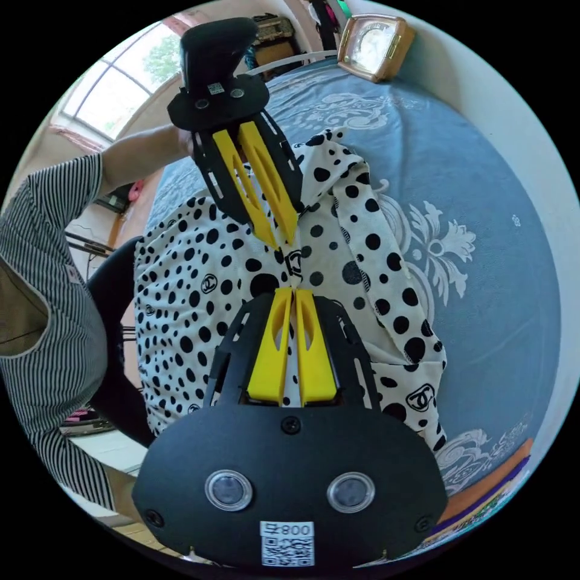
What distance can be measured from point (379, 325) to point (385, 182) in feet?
0.71

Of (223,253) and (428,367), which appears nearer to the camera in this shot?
(428,367)

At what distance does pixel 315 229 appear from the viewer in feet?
0.77

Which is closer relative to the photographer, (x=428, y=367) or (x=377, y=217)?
(x=428, y=367)

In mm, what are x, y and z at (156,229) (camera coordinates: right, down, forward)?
(-382, -186, 369)

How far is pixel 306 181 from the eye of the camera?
228 mm

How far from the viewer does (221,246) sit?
291mm

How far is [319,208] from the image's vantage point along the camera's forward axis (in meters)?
0.24

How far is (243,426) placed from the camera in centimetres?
4.3

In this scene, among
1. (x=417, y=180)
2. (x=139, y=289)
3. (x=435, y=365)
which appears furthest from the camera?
(x=139, y=289)

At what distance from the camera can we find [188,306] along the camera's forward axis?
29.7 cm

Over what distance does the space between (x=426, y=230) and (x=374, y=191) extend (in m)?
0.10

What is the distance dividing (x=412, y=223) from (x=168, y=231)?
0.52 m

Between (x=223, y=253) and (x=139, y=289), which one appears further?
(x=139, y=289)

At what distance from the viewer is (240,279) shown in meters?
0.26

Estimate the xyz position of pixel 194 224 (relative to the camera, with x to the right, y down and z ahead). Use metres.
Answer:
(-0.219, -0.160, 0.328)

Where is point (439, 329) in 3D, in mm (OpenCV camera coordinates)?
(187, 44, 162)

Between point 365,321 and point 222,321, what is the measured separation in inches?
8.53

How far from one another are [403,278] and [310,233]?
14.1cm

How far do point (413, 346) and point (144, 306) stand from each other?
22.23 inches

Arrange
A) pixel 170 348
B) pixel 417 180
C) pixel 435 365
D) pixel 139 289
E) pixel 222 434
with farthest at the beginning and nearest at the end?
pixel 139 289, pixel 170 348, pixel 417 180, pixel 435 365, pixel 222 434

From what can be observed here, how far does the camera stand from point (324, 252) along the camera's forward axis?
228 mm

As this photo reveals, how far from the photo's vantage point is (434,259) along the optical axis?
0.17 meters
